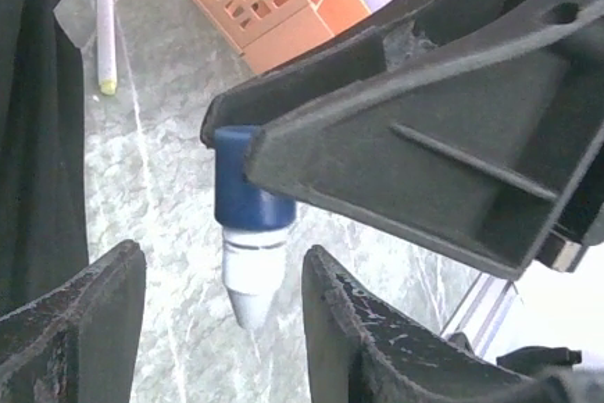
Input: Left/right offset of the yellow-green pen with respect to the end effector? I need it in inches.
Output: 3.9 inches to the left or so.
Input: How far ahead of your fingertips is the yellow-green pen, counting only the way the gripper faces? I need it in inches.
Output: 11.4 inches from the fingertips.
